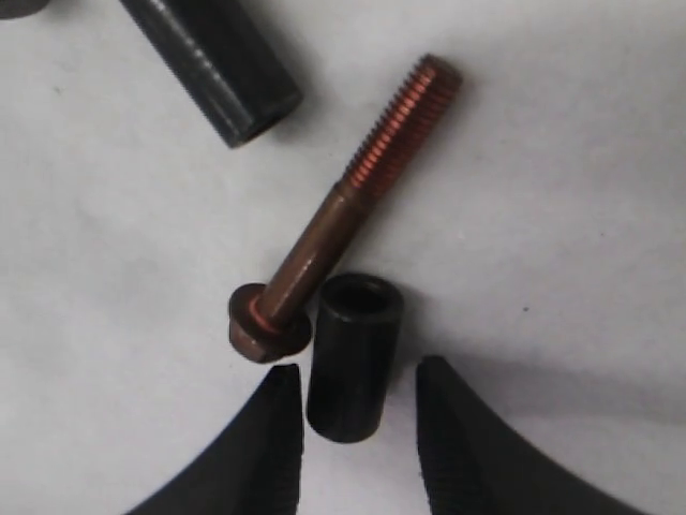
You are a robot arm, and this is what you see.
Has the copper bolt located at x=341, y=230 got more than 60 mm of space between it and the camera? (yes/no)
Yes
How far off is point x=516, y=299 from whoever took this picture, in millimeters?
Roughly 104 mm.
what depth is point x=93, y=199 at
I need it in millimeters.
I'd say 128 mm.
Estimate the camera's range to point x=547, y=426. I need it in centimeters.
That's 11.3 cm.
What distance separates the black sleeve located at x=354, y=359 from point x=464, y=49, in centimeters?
6.0 cm or so.
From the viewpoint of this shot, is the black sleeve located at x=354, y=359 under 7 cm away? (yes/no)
No
